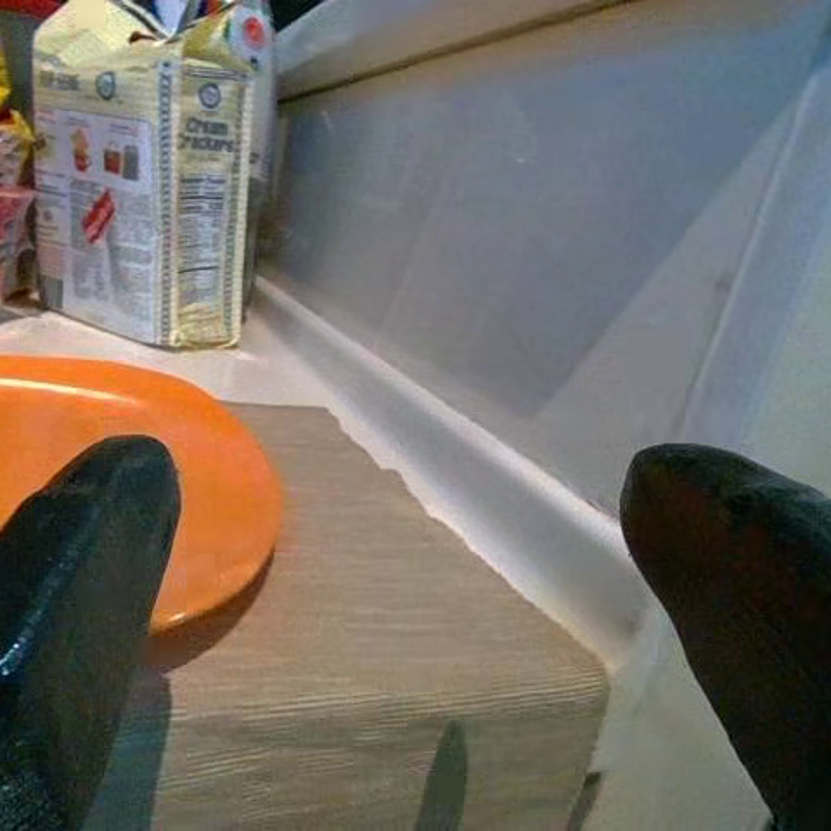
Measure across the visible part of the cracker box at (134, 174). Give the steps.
Physical span ~ 16.3 cm
Endpoints: (35, 174), (267, 174)
Span in the image = 267 - 35 = 232 px
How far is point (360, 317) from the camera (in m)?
0.439
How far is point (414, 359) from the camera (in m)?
0.366
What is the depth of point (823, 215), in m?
0.178
